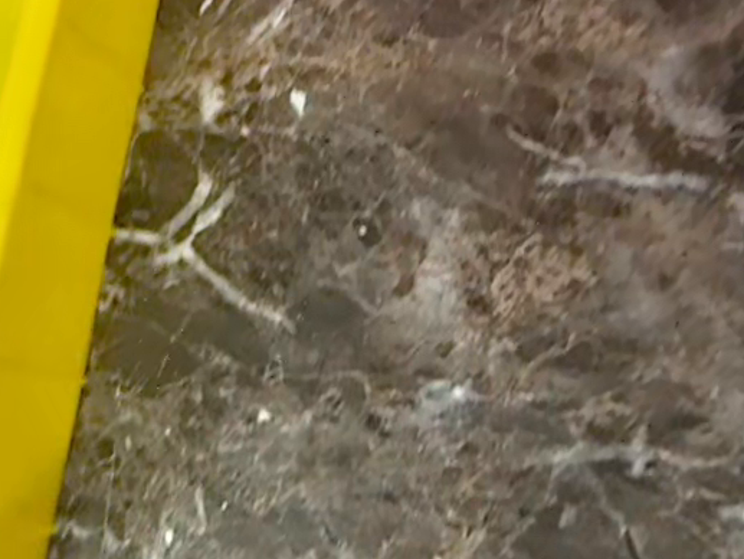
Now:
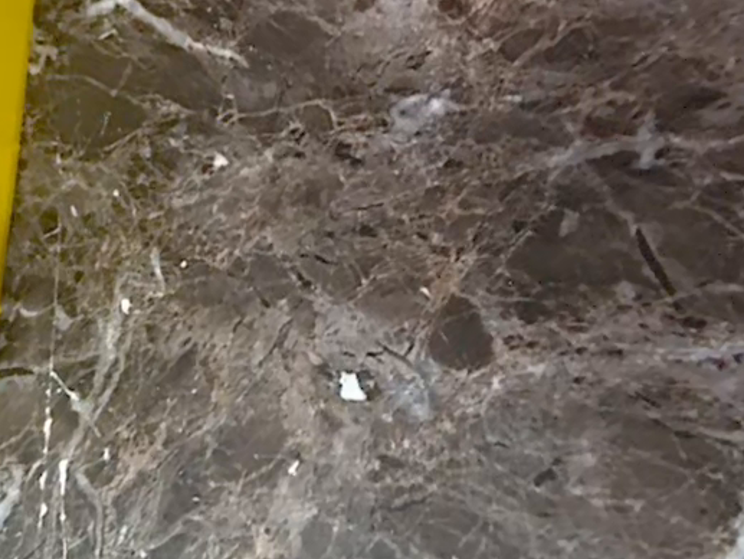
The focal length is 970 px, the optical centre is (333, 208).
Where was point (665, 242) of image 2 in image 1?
[649, 545]
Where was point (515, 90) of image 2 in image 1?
[528, 389]
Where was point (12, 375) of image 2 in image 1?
out of view
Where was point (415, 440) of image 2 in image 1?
out of view
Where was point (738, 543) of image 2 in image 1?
out of view
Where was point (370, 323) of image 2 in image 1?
out of view
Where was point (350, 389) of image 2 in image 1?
out of view
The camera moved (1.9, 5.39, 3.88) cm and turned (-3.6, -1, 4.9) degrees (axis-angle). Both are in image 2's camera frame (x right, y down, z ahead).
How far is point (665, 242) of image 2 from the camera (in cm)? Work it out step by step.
Same point in image 1: (649, 545)
Lens distortion: small, but non-square pixels can throw off triangulation
Estimated depth ≈ 23.0 cm
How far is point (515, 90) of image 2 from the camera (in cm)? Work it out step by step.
Same point in image 1: (528, 389)
Lens distortion: small, but non-square pixels can throw off triangulation
Estimated depth ≈ 24.5 cm
